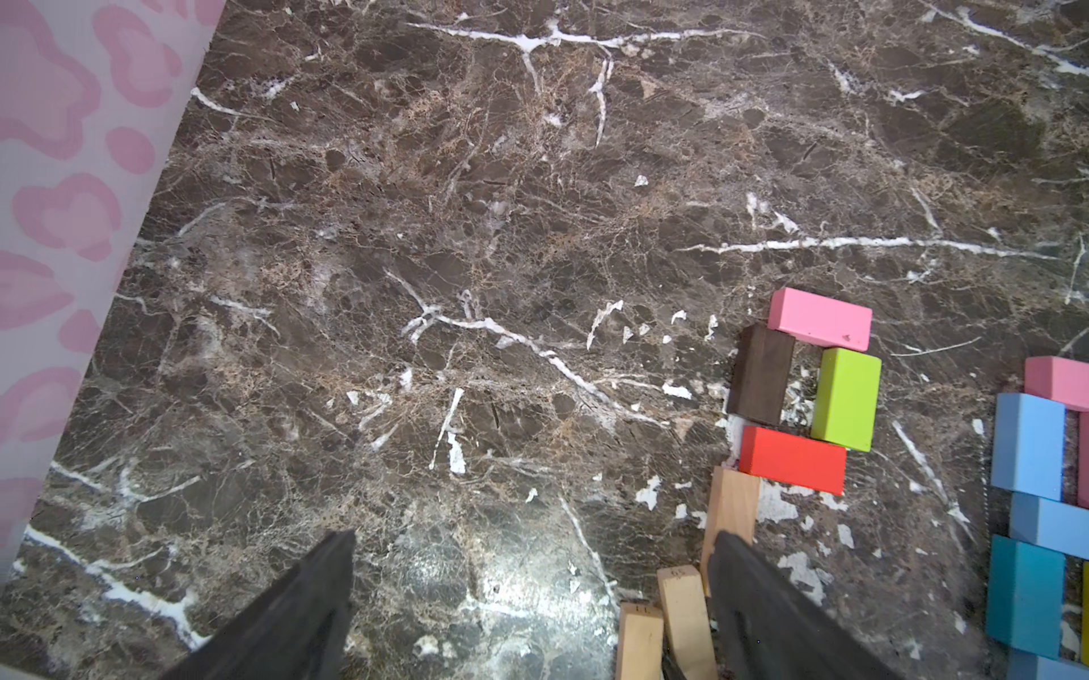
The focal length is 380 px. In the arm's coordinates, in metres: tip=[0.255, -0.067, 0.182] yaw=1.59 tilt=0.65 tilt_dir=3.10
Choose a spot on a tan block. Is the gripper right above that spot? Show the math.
Tan block: pixel (641, 619)
Going straight down, the gripper lands at: (521, 463)
Gap right in the picture: about 0.075 m
Gap up in the picture: about -0.086 m
Picture right, in the arm's axes = (cos(yaw), sin(yaw)) = (cos(1.59), sin(1.59)) = (-0.019, 1.000)
Picture up, in the arm's axes = (-sin(yaw), cos(yaw)) = (-1.000, -0.019)
Move = gap right * picture right + gap up * picture up = 0.075 * (-0.019, 1.000) + (-0.086) * (-1.000, -0.019) = (0.085, 0.077) m
New position = tip + move = (0.255, -0.067) + (0.085, 0.077) = (0.340, 0.010) m
Distance to move = sqrt(0.085^2 + 0.077^2) = 0.115 m
Lined up (within 0.02 m)? 0.115 >= 0.02, so no
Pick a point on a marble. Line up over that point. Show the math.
Marble: pixel (402, 350)
Going straight down, the gripper lands at: (521, 463)
Gap right in the picture: about -0.086 m
Gap up in the picture: about 0.075 m
Picture right, in the arm's axes = (cos(yaw), sin(yaw)) = (cos(1.59), sin(1.59)) = (-0.019, 1.000)
Picture up, in the arm's axes = (-sin(yaw), cos(yaw)) = (-1.000, -0.019)
Move = gap right * picture right + gap up * picture up = -0.086 * (-0.019, 1.000) + 0.075 * (-1.000, -0.019) = (-0.073, -0.087) m
New position = tip + move = (0.255, -0.067) + (-0.073, -0.087) = (0.182, -0.154) m
Distance to move = sqrt((-0.073)^2 + (-0.087)^2) = 0.114 m
Lined up already (within 0.02 m)? 0.114 >= 0.02, so no
